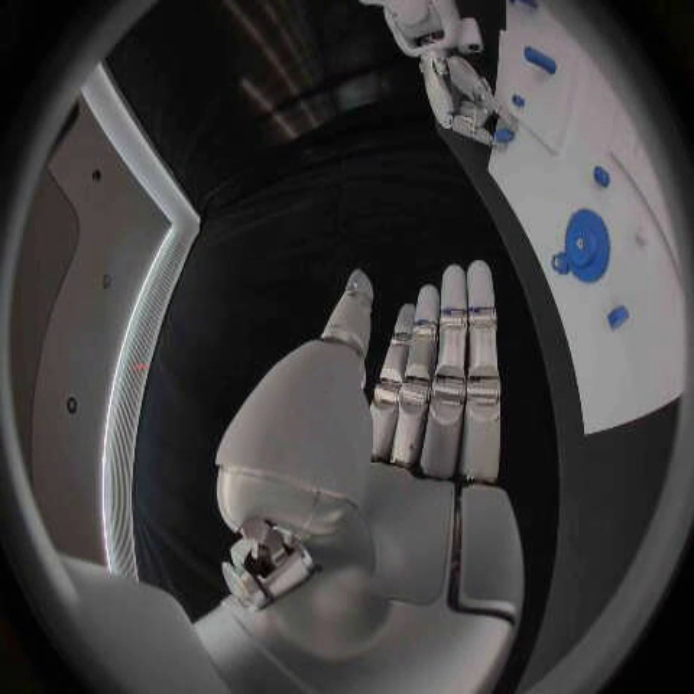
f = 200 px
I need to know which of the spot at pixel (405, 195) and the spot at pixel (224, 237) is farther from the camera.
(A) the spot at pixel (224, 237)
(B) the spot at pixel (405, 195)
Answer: (A)
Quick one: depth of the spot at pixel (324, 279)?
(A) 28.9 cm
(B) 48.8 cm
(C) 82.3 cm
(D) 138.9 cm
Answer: (C)
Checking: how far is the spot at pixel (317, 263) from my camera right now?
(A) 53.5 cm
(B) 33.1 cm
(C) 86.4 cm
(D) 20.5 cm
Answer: (C)
